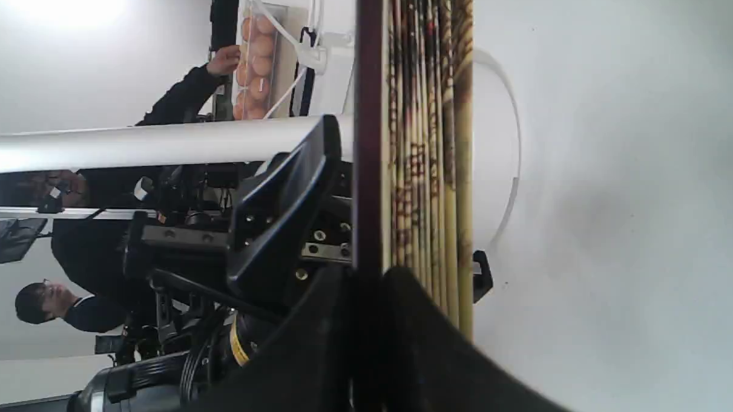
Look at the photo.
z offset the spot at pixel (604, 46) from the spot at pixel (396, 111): 14 cm
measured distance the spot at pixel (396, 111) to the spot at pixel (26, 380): 370 cm
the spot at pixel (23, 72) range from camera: 319 cm
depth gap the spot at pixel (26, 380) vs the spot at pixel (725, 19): 294 cm
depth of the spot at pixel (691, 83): 22 cm
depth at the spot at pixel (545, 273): 31 cm
